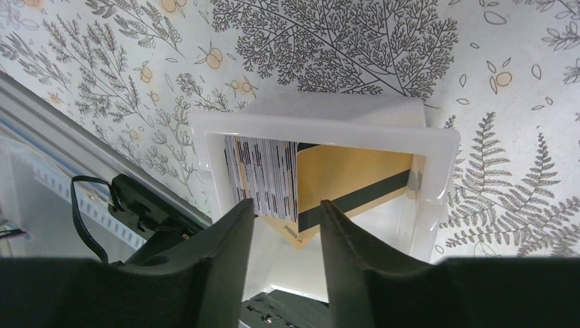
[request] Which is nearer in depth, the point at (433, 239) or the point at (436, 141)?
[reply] point at (436, 141)
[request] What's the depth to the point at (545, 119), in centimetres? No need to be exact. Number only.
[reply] 16
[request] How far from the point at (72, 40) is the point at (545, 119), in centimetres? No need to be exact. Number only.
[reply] 35
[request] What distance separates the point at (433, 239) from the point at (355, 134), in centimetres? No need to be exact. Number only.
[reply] 6
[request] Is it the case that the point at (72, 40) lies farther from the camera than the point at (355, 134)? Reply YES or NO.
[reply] YES
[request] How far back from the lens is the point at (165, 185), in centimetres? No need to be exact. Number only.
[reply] 30
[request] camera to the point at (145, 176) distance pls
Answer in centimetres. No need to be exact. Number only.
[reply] 30
